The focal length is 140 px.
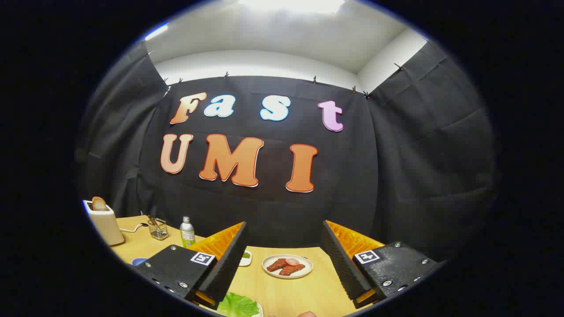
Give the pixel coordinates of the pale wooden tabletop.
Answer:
(286, 290)

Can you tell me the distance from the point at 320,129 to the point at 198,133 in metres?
0.823

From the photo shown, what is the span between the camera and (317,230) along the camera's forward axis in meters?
0.756

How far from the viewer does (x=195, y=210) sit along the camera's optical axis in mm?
724

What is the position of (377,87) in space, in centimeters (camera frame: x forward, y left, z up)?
(87.1, -77.0, 74.5)

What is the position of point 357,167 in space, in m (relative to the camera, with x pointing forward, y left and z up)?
(0.855, -0.457, -0.024)

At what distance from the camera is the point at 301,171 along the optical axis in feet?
2.706

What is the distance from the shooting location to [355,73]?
1599 mm

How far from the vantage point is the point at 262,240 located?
71.0 centimetres

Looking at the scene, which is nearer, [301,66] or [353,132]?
[353,132]

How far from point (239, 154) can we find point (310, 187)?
1.522 feet

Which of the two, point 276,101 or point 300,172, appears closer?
point 300,172

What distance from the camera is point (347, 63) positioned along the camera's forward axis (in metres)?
1.473

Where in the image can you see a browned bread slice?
(98, 203)

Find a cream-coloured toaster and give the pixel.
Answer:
(103,222)

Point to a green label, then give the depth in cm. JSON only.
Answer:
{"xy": [187, 231], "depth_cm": 41.7}

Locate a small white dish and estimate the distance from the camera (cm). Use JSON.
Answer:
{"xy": [245, 260], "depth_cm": 43.1}

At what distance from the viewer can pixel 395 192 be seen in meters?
0.664

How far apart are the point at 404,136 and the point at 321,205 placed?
71.9cm

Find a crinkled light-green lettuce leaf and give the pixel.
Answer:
(238, 305)

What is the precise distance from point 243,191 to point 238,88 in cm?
87.4

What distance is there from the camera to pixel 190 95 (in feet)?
2.924

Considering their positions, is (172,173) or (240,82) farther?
(240,82)
